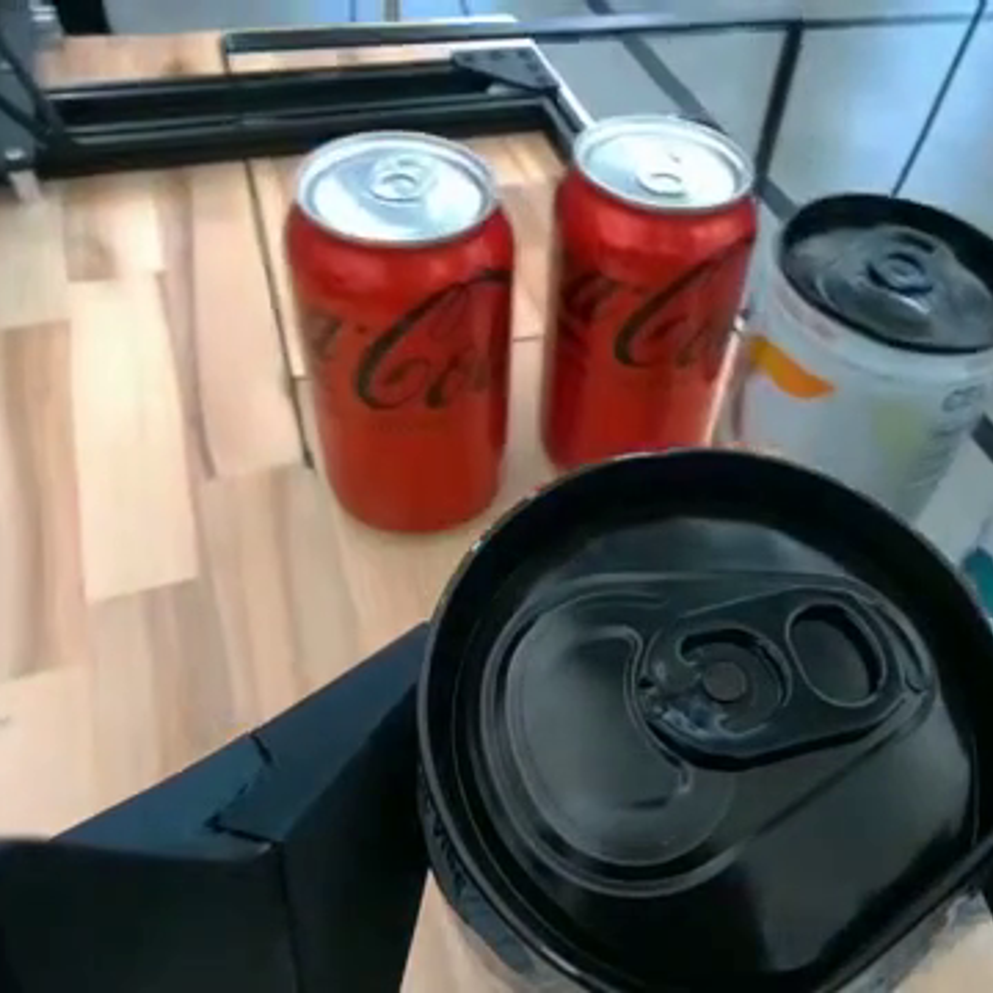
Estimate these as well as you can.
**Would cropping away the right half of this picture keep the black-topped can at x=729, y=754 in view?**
No

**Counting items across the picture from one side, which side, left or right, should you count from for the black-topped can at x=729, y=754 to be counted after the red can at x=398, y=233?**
Left

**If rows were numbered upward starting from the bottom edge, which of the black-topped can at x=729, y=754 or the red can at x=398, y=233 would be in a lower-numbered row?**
The black-topped can

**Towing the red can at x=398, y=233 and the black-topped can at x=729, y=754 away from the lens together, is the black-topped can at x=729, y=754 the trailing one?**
Yes

